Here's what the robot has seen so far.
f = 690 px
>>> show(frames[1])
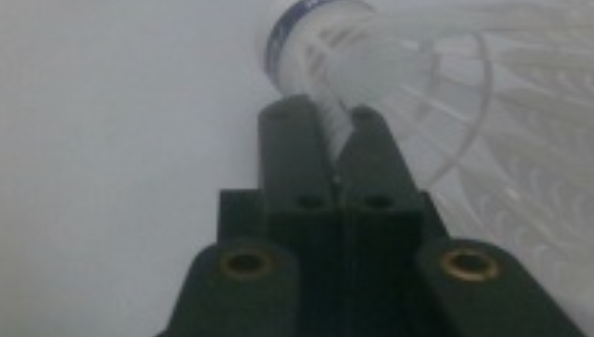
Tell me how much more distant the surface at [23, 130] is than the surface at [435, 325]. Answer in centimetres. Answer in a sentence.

It's 11.0 centimeters farther away.

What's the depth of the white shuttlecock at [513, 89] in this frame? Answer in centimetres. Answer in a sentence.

That's 13.1 centimeters.

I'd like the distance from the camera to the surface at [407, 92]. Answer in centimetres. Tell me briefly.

Estimated at 13.6 centimeters.

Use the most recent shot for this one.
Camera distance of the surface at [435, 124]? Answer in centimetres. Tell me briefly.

About 13.7 centimeters.

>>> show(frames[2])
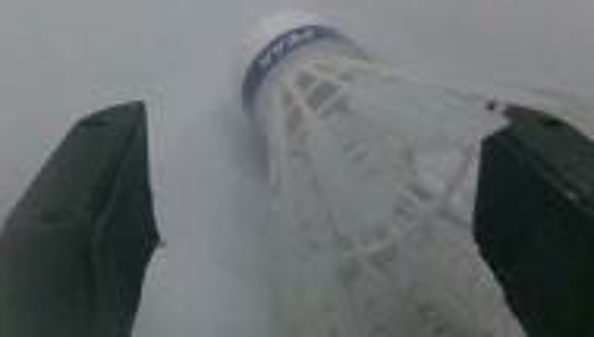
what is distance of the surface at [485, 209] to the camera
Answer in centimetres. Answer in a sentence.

Its depth is about 9.6 centimeters.

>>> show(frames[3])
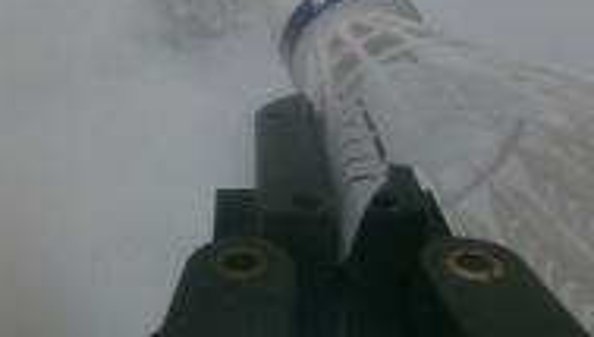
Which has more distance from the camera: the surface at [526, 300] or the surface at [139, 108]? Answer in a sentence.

It would be the surface at [139, 108].

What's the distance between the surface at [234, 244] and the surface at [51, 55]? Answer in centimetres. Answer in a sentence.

I get 13.8 centimeters.

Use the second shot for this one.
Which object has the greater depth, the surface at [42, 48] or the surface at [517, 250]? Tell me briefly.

The surface at [42, 48], I'd say.

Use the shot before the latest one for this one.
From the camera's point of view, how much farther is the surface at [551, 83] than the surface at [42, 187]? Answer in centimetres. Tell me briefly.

Roughly 7.4 centimeters farther from the camera.

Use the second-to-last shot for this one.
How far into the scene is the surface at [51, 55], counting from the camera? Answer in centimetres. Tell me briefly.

Estimated at 16.4 centimeters.

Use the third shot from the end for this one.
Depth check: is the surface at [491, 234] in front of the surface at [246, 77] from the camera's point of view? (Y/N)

Y.

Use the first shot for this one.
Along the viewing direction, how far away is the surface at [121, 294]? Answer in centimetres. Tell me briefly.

Roughly 15.0 centimeters from the viewpoint.

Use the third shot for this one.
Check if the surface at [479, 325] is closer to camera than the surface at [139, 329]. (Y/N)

Y.

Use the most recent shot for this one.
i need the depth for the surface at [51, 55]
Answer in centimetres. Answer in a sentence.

I'd say 19.0 centimeters.

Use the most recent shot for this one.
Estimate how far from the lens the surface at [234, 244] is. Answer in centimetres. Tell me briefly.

Roughly 7.5 centimeters.

